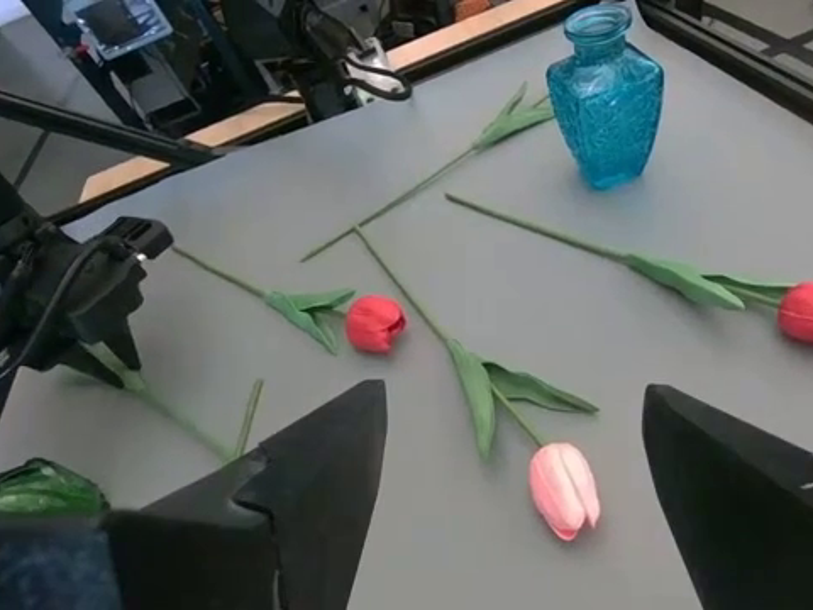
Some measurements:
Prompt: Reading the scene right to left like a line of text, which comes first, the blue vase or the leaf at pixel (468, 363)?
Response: the blue vase

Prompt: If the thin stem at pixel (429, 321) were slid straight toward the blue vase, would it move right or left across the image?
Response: right

